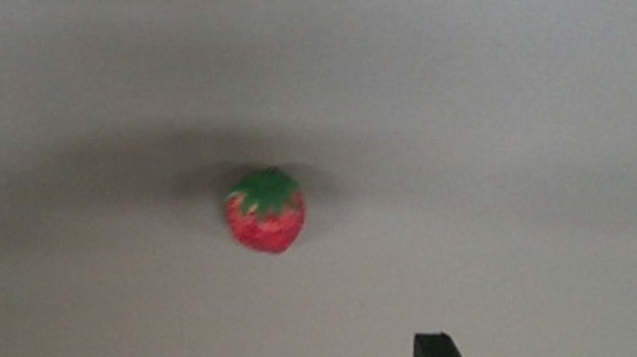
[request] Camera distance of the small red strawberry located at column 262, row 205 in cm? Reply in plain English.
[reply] 28.5 centimetres or so.
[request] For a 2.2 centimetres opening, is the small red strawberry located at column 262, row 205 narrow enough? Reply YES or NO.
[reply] NO
